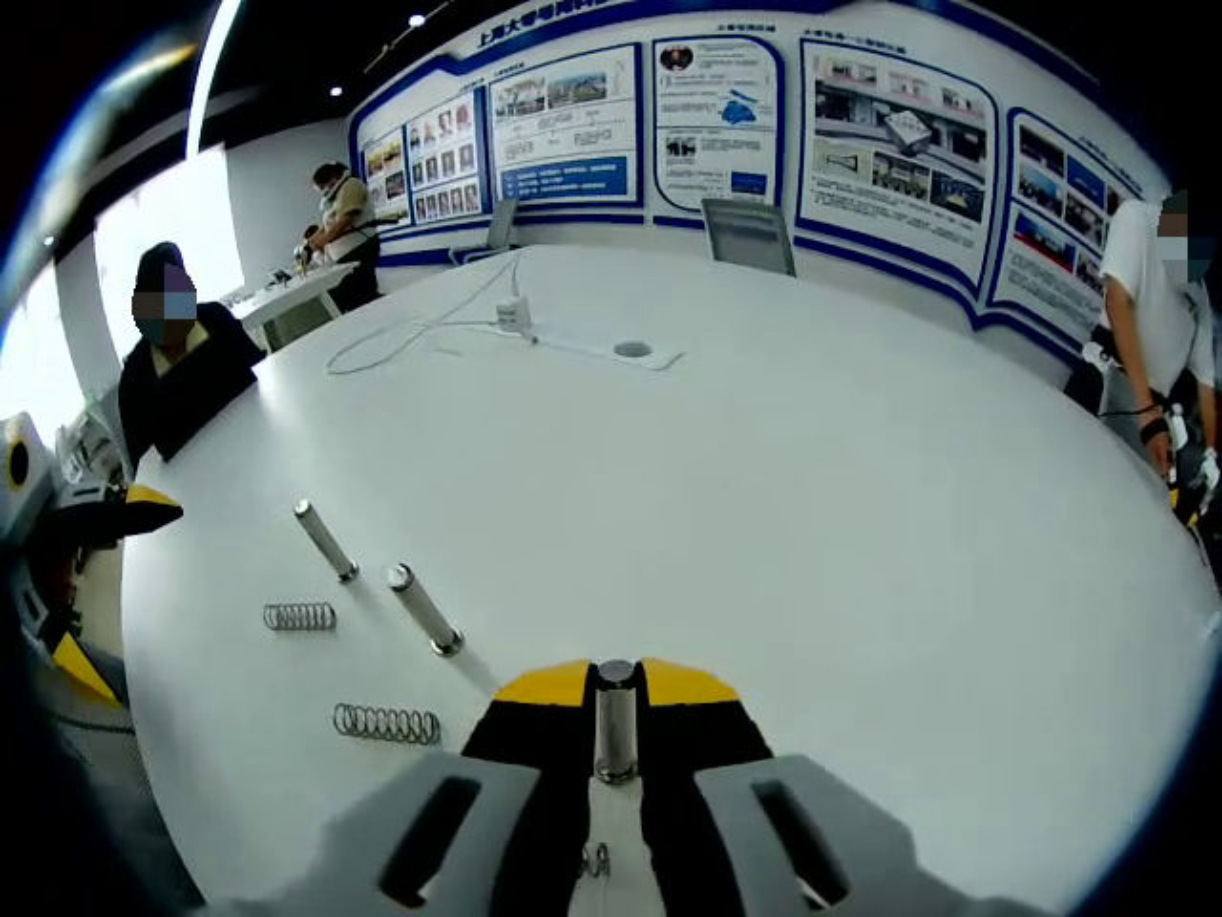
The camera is 17 centimetres above the table.
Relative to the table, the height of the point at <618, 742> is 3 centimetres.
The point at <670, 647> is 0 centimetres above the table.
